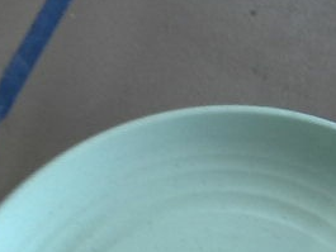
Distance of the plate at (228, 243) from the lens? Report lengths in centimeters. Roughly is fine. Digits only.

23

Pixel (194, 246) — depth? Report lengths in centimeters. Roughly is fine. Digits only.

23

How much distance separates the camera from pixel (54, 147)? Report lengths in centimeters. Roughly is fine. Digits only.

24

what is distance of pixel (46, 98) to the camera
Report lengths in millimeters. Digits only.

243

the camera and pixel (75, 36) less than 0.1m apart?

no

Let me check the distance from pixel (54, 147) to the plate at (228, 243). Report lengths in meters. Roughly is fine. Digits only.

0.08

